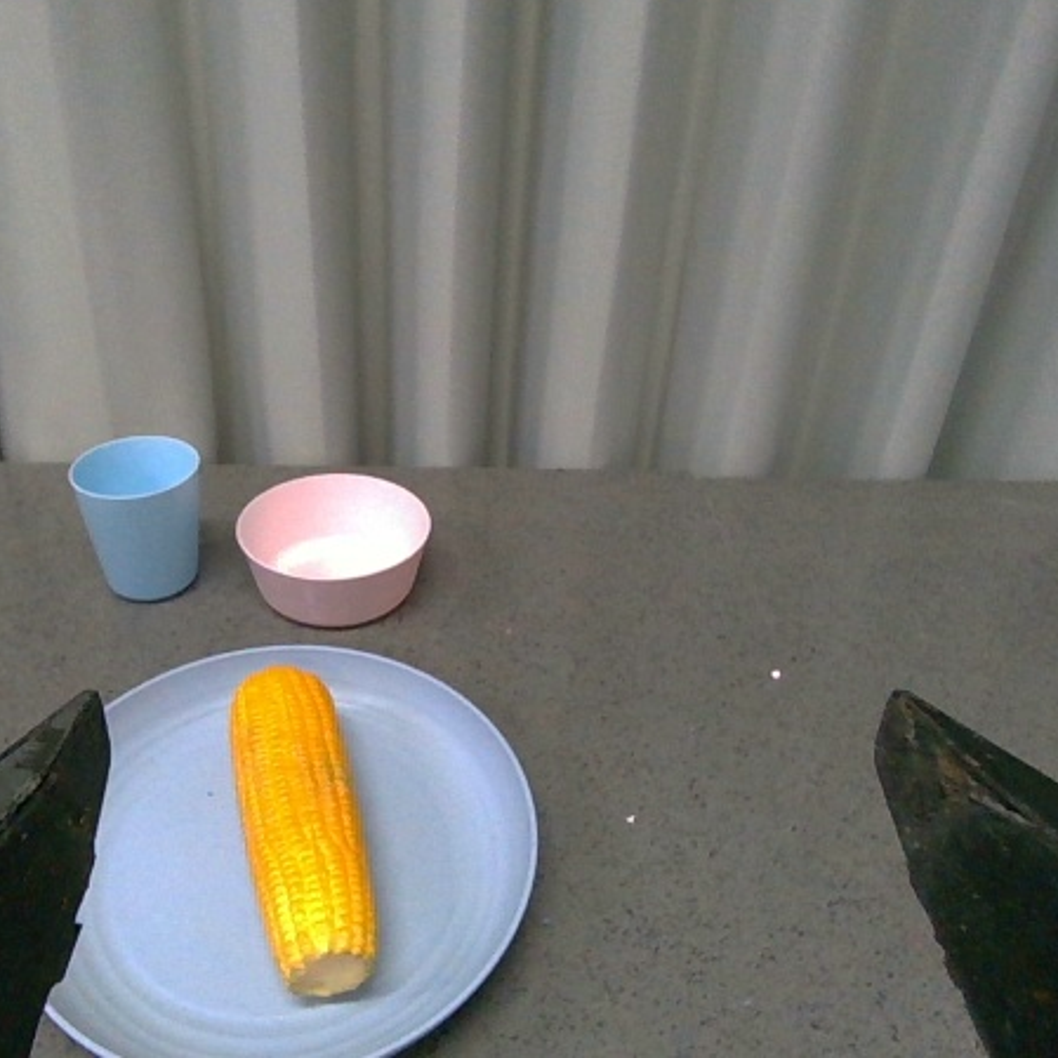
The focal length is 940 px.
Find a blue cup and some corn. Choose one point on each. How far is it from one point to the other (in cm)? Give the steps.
Blue cup: at (137, 510), depth ≈ 53.8 cm
Corn: at (298, 809), depth ≈ 38.2 cm
Difference across the image ≈ 16.2 cm
Depth difference = 53.8 - 38.2 = 15.6 cm
Total distance = sqrt(difference across the image^2 + depth difference^2) = sqrt(16.2^2 + 15.6^2) = 22.5 cm
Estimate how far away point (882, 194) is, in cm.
64.9
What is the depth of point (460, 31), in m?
0.585
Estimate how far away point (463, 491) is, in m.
0.711
